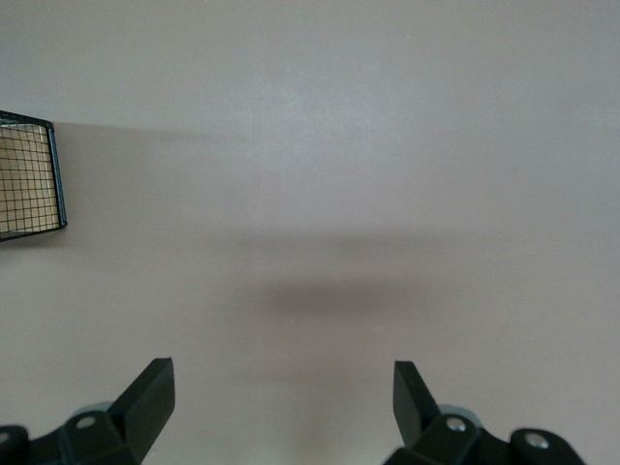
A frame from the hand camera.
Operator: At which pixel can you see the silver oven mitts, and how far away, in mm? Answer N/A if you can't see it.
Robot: N/A
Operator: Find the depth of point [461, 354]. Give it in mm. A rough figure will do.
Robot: 594
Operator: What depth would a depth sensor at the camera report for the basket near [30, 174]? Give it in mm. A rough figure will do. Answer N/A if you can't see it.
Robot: 503
